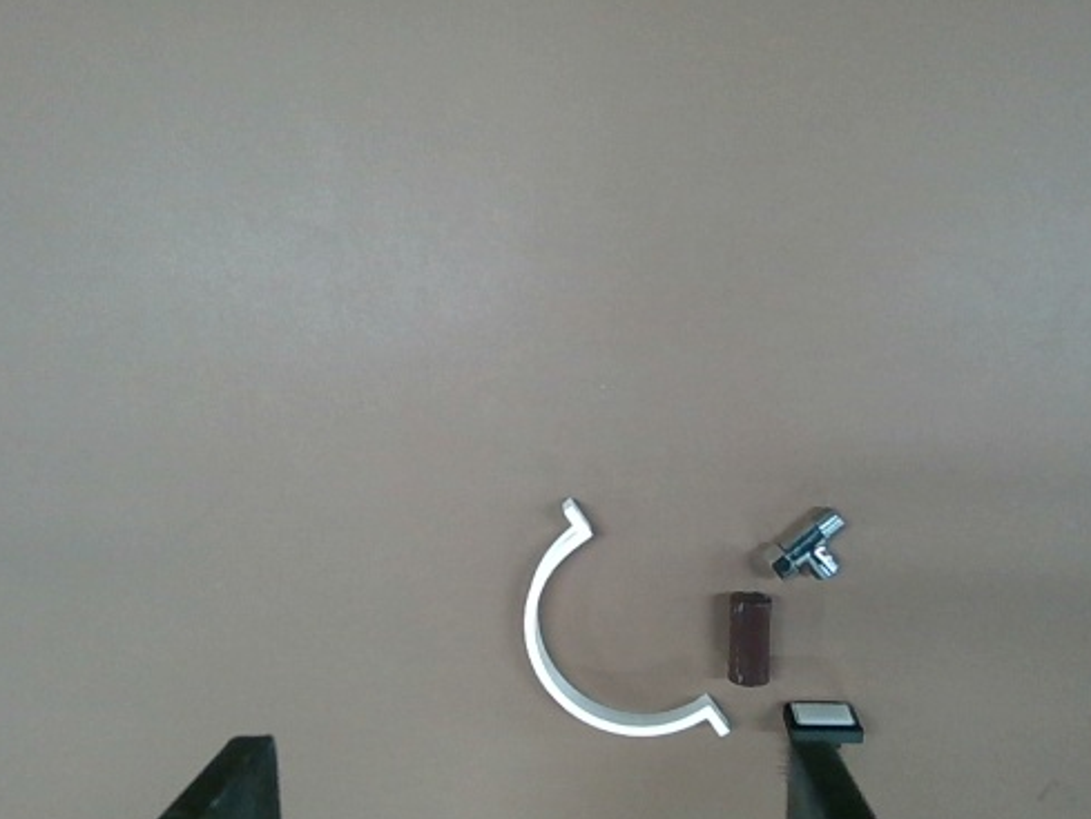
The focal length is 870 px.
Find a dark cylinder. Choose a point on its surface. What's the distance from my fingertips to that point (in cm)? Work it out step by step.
Where the fingertips would meet: pixel (533, 789), depth ≈ 16.4 cm
Dark cylinder: pixel (750, 608), depth ≈ 60.0 cm
Ahead = object depth - fingertip depth = 60.0 - 16.4 = 43.6 cm
Right of the fingertips ≈ 12.4 cm
Down from the fingertips ≈ 3.9 cm
Straight-line distance = √(ahead² + right² + down²) = √(43.6² + 12.4² + 3.9²) = 45.5 cm
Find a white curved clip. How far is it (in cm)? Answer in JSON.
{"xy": [576, 704], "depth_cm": 61.6}
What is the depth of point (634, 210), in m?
0.590
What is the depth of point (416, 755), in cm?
64.9
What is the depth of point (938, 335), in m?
0.593
